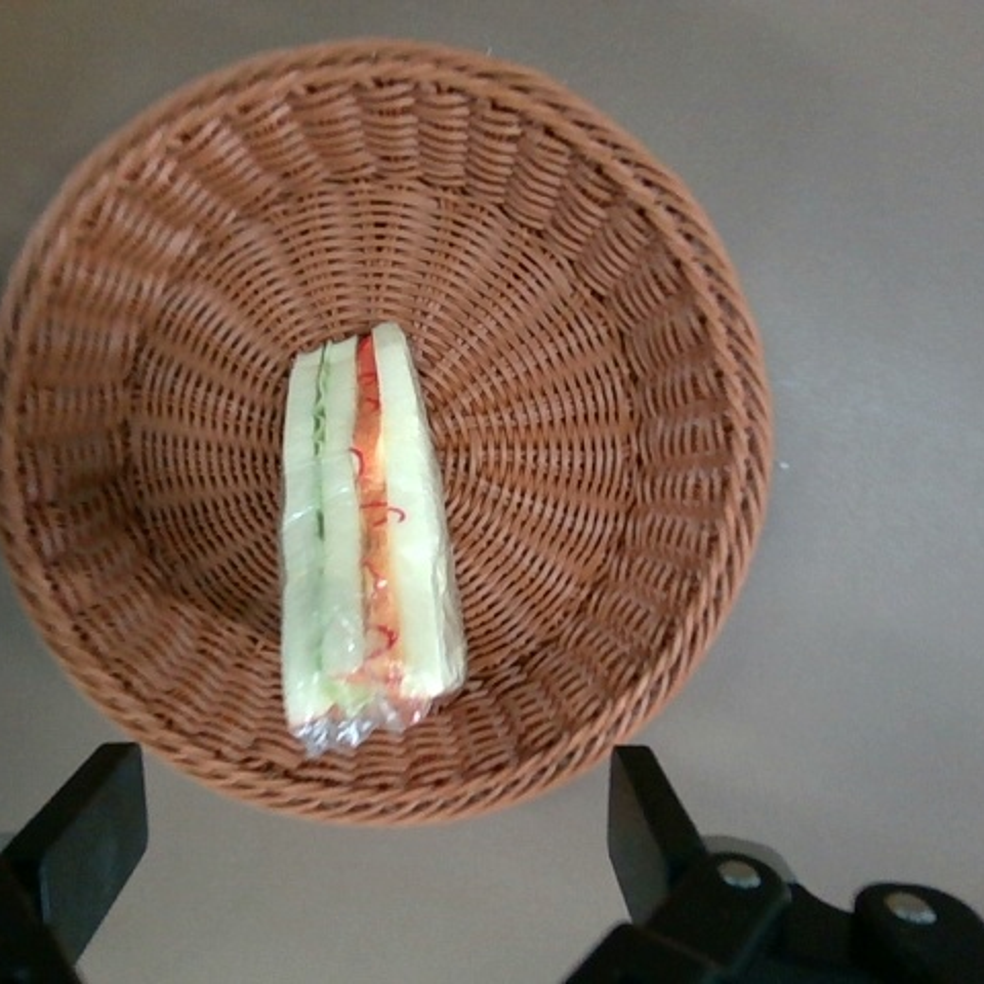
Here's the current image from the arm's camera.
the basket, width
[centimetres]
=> 28.8 cm
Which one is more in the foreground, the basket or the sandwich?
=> the sandwich
